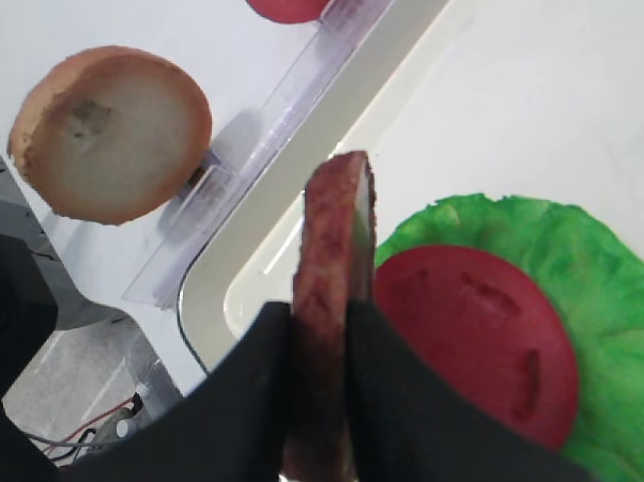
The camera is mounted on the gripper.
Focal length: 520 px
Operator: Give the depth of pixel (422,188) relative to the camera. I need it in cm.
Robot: 23.8 centimeters
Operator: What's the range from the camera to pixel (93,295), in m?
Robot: 0.334 meters
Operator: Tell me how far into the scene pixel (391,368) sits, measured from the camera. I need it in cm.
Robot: 8.8 centimeters
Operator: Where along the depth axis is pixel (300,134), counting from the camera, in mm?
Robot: 251 millimeters
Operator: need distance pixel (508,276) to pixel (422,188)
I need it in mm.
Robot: 71 millimeters
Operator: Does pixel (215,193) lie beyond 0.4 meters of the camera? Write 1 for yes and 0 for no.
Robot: 0
